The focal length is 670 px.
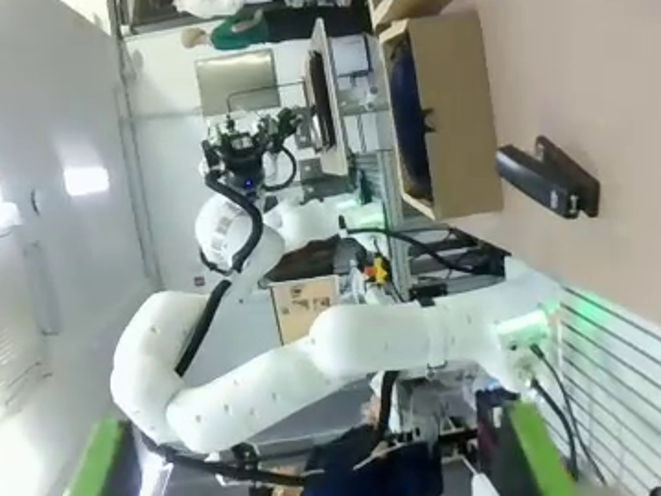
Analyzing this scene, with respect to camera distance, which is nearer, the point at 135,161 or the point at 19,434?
the point at 19,434

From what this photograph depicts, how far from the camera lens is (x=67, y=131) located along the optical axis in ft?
14.15

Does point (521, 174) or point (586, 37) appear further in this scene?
point (521, 174)

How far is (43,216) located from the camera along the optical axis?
371.2 centimetres

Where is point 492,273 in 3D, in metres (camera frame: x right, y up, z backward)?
(0.683, -0.108, -2.729)

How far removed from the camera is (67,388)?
364.0 cm

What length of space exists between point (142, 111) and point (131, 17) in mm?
889

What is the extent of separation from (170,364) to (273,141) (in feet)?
1.51

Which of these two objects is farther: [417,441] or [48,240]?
[48,240]

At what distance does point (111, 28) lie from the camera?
536.1cm

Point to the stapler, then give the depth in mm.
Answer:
(551, 177), 548 mm

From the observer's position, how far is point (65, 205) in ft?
13.44

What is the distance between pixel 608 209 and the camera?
1.680 feet

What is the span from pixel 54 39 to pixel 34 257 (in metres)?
1.77

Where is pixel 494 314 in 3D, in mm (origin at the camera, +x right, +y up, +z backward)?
(262, -105, -1029)

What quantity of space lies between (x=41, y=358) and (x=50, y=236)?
2.684ft

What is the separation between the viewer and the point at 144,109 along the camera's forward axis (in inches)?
227.94

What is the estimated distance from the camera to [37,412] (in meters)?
3.19
